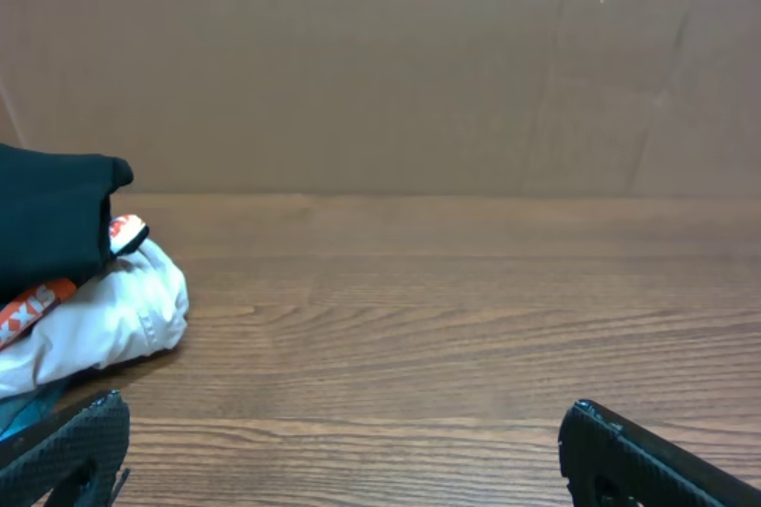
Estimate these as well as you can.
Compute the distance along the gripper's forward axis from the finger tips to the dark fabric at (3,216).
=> 15.2 cm in the pointing direction.
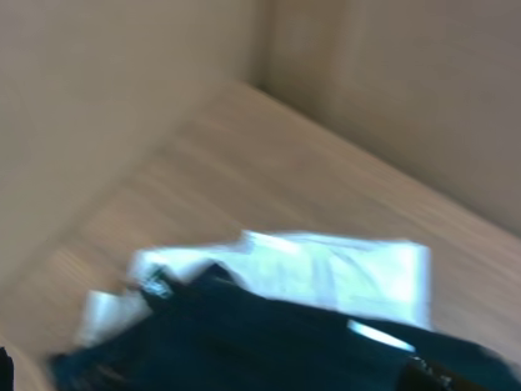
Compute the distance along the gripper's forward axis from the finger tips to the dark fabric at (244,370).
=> 11.6 cm in the pointing direction.
